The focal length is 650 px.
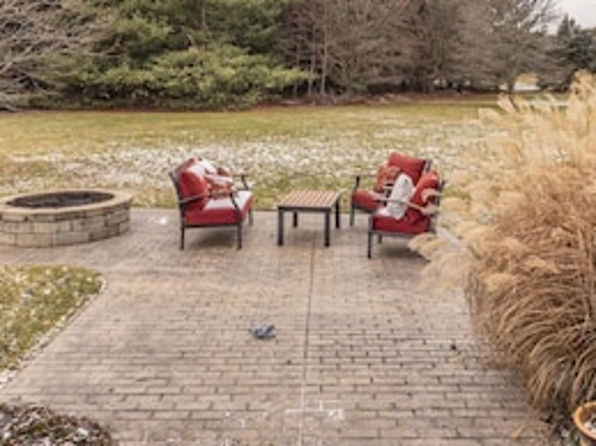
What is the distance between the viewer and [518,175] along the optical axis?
3883 mm

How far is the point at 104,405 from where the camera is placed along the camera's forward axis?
3906mm

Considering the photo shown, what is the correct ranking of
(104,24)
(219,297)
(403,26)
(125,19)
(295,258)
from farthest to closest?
(403,26) → (125,19) → (104,24) → (295,258) → (219,297)

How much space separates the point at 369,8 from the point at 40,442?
2810cm

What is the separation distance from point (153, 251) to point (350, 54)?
78.2 ft

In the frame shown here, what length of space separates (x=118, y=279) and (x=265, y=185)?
5.22m

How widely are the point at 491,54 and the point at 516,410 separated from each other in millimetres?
30051

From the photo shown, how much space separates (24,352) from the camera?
4.67 metres

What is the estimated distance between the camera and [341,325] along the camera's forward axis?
5.17 m

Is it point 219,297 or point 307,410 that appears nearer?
point 307,410

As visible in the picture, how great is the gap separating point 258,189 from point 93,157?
5331 mm

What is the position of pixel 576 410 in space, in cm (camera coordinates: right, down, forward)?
(132, 86, 329)

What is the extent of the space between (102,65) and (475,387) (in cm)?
2348

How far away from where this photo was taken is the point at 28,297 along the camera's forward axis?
576 centimetres

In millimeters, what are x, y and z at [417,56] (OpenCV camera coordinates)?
(6056, -8575, 32001)

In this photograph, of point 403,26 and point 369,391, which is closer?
point 369,391

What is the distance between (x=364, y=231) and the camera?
26.9 ft

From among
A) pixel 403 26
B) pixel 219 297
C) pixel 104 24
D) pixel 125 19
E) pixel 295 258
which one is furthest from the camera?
pixel 403 26

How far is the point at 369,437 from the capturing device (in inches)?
141

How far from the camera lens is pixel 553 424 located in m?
3.70

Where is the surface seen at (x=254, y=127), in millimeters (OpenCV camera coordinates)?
(-1395, -3108, 20148)

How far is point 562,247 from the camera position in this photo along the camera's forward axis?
3642mm

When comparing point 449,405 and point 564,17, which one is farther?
point 564,17
